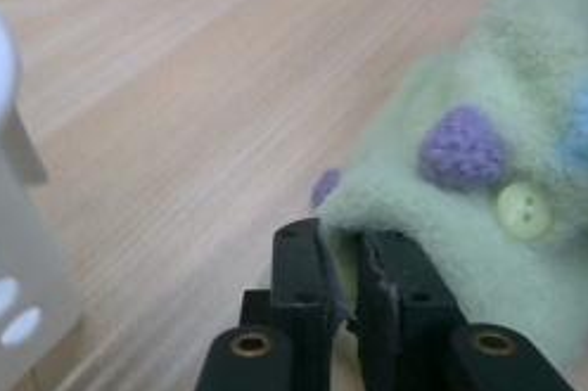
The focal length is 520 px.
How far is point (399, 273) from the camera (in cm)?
8.1
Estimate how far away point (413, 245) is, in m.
0.090
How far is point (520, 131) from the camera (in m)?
0.088
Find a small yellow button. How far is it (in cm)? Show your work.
Pixel: (522, 212)
Opposite edges: (509, 185), (536, 238)
Apparent size = √((536 − 509)² + (238 − 185)²) = 59 px
True size ≈ 1.1 cm
Distance = focal length × true size ÷ apparent size = 520 × 1.1 ÷ 59 = 9.7 cm
